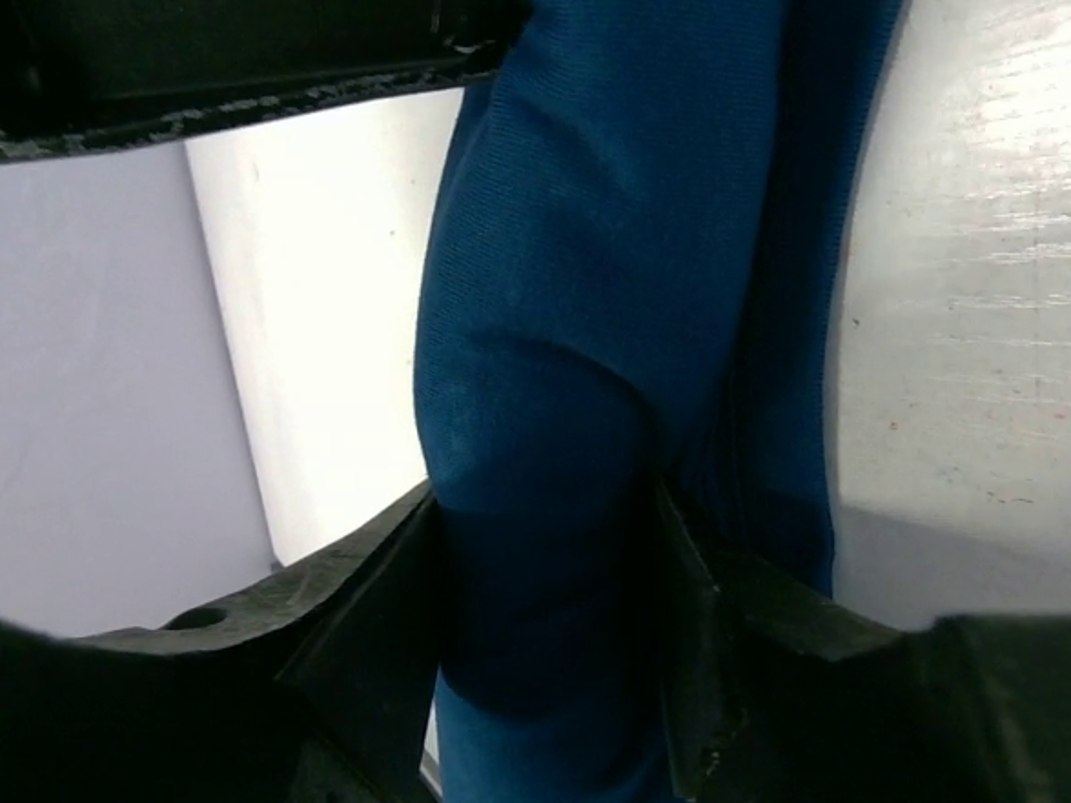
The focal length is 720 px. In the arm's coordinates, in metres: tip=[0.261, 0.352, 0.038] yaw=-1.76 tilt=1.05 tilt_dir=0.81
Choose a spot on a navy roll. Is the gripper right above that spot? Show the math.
Navy roll: at (580, 295)
Going straight down, the gripper lands at: (647, 458)
Error right in the image ~ 0.025 m (as if seen from straight overhead; perspective puts the point's pixel left of the landing spot)
Error up in the image ~ 0.047 m
Image right, in the arm's axes = (cos(yaw), sin(yaw)) = (cos(-1.76), sin(-1.76)) = (-0.188, -0.982)
Image up, in the arm's axes = (-sin(yaw), cos(yaw)) = (0.982, -0.188)
Move = error right * image right + error up * image up = 0.025 * (-0.188, -0.982) + 0.047 * (0.982, -0.188) = (0.041, -0.033) m
Target = tip + move = (0.261, 0.352) + (0.041, -0.033) = (0.302, 0.319) m
Distance to move = sqrt(0.041**2 + (-0.033)**2) = 0.053 m
Lined up (within 0.02 m)? 0.053 >= 0.02, so no
